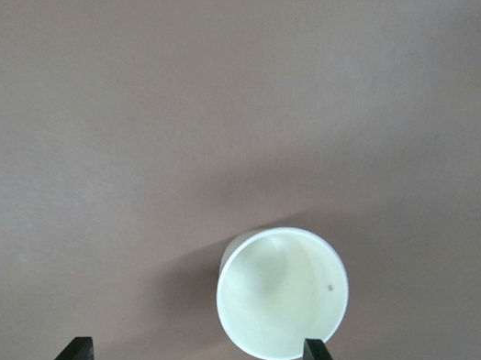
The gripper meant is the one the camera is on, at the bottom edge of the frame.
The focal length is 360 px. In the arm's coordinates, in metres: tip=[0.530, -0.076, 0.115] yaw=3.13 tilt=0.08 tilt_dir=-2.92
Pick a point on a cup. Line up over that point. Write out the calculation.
Cup: at (282, 297)
Where the gripper would land: (196, 291)
Error right in the picture ~ 0.063 m
Error up in the picture ~ -0.001 m
Picture right, in the arm's axes = (cos(yaw), sin(yaw)) = (cos(3.13), sin(3.13)) = (-1.000, 0.012)
Picture up, in the arm's axes = (-sin(yaw), cos(yaw)) = (-0.012, -1.000)
Move = error right * picture right + error up * picture up = 0.063 * (-1.000, 0.012) + (-0.001) * (-0.012, -1.000) = (-0.063, 0.002) m
New position = tip + move = (0.530, -0.076) + (-0.063, 0.002) = (0.467, -0.074) m
Distance to move = sqrt((-0.063)**2 + 0.002**2) = 0.063 m
Lined up already (within 0.02 m)? 0.063 >= 0.02, so no
